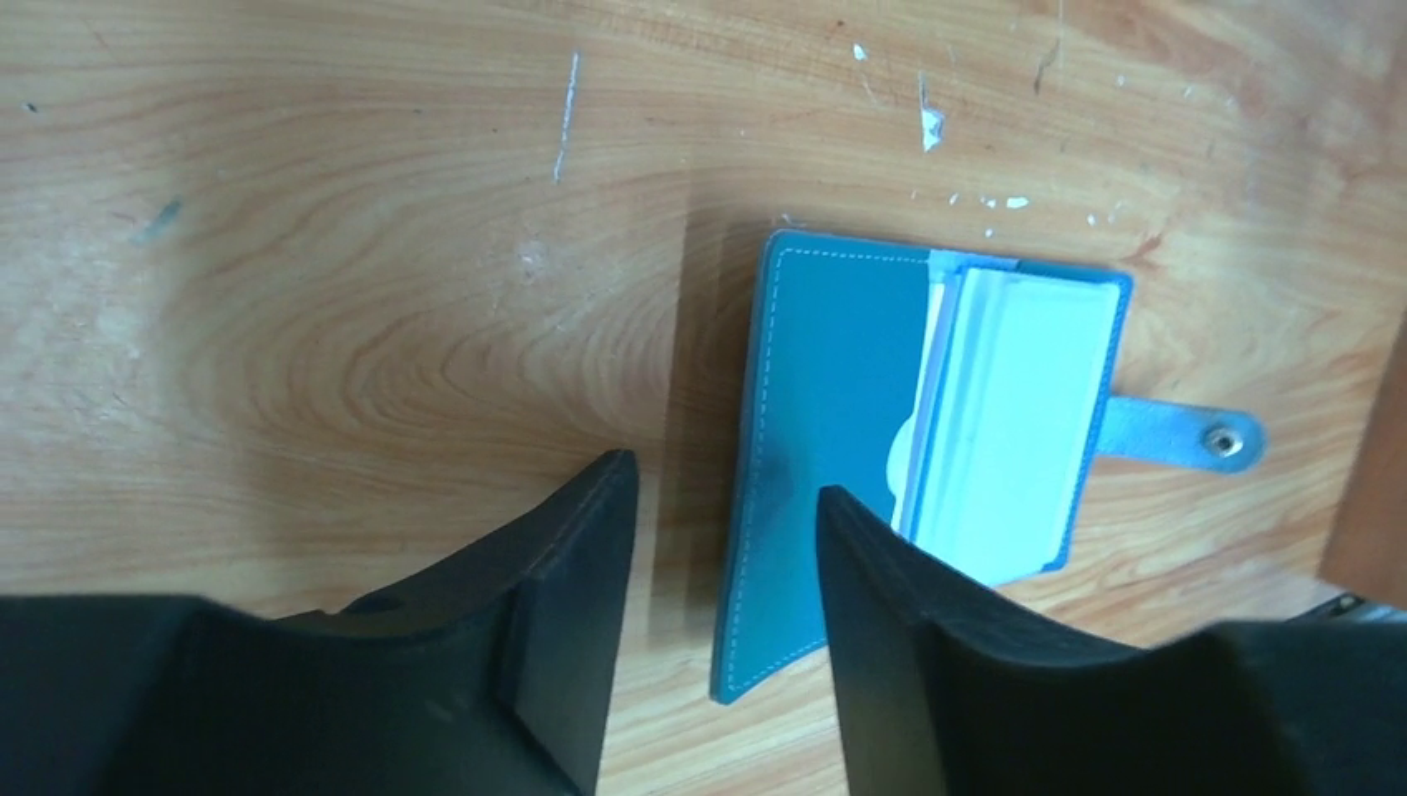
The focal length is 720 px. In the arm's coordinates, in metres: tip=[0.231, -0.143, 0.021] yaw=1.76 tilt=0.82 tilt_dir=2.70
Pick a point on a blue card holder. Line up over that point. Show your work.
Blue card holder: pixel (929, 355)
Where the gripper would land: (679, 473)
Offset right in the picture: about 0.066 m
Offset up in the picture: about 0.023 m
Picture right, in the arm's axes = (cos(yaw), sin(yaw)) = (cos(1.76), sin(1.76)) = (-0.188, 0.982)
Picture up, in the arm's axes = (-sin(yaw), cos(yaw)) = (-0.982, -0.188)
Move = offset right * picture right + offset up * picture up = 0.066 * (-0.188, 0.982) + 0.023 * (-0.982, -0.188) = (-0.035, 0.060) m
Goal = tip + move = (0.231, -0.143) + (-0.035, 0.060) = (0.196, -0.083) m
Length of the move = sqrt((-0.035)^2 + 0.060^2) = 0.069 m
Lined up to begin with (within 0.02 m)? 0.069 >= 0.02, so no
